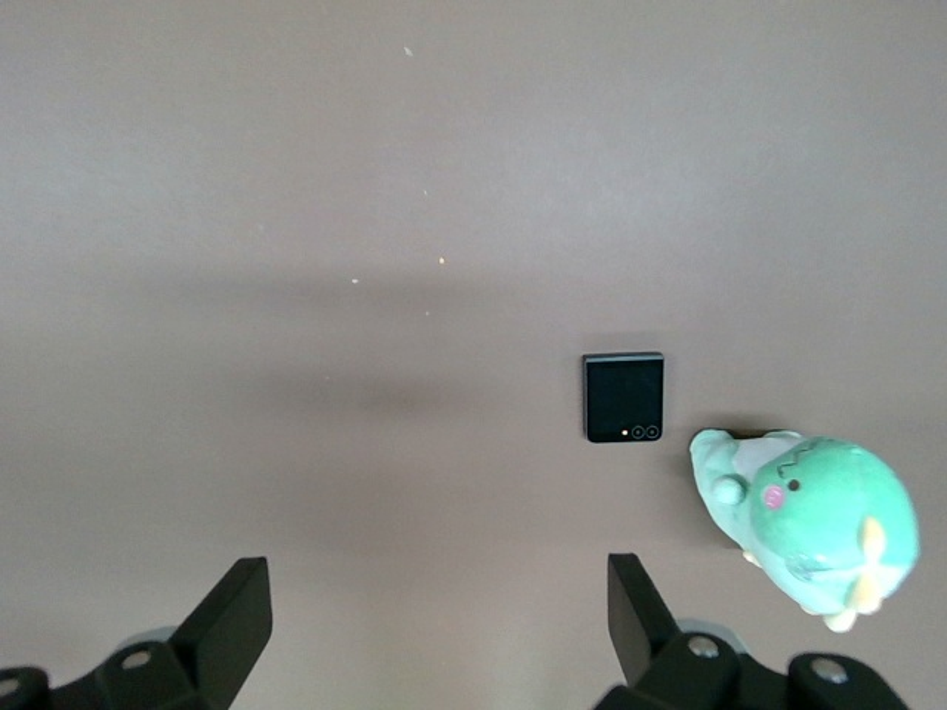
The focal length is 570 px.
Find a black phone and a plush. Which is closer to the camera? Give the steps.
Black phone: at (623, 380), depth ≈ 52.4 cm
Plush: at (817, 511), depth ≈ 37.9 cm
Comparison: 37.9 < 52.4
Closer: plush
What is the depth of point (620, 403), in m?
0.529
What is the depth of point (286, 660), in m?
0.623
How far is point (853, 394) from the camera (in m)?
0.525
